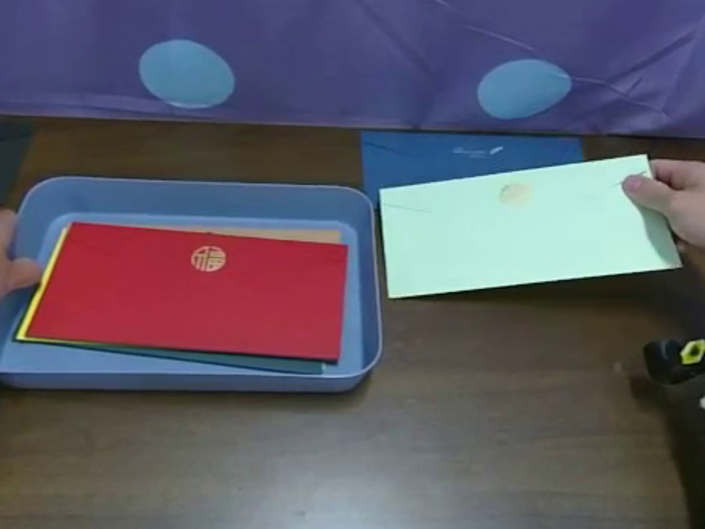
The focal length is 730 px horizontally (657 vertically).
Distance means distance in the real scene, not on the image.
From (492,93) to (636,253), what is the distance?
215mm

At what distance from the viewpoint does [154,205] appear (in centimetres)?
58.0

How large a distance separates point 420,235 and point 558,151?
21.8cm

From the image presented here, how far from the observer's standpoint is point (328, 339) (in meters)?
0.538

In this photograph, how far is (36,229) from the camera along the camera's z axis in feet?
1.812

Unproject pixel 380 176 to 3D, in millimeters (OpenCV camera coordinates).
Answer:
(25, -88, 651)

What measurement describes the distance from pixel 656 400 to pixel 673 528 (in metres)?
0.096

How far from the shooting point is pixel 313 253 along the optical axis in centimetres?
58.2

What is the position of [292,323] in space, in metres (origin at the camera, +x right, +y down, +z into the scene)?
(-0.044, 0.047, 0.541)

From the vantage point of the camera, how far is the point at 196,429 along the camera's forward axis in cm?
50.1

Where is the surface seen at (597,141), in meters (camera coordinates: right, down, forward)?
(0.268, -0.149, 0.782)

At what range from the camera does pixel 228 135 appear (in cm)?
69.7

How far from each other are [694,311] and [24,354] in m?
0.506

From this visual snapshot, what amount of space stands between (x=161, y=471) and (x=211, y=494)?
0.036 m

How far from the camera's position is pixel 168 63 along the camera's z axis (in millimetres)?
629

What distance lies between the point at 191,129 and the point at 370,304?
27.6 centimetres

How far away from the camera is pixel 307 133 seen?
0.701 m

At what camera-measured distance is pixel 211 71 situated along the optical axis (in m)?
0.637
